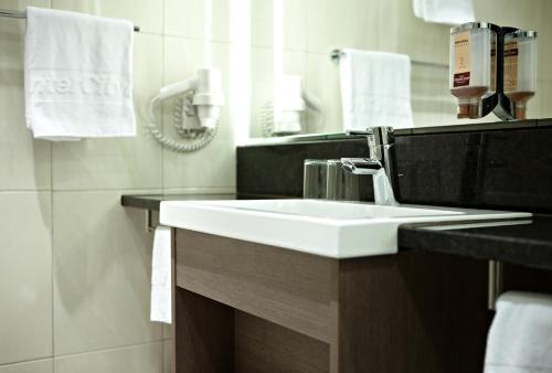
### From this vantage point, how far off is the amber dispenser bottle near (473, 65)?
~2.26 m

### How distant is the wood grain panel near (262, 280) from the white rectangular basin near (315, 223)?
~0.25 m

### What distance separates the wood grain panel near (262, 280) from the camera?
~2.10 m

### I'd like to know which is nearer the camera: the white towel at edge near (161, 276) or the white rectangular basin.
the white rectangular basin

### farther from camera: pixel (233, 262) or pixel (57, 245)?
pixel (57, 245)

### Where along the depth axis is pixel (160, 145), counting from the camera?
~3.03 m

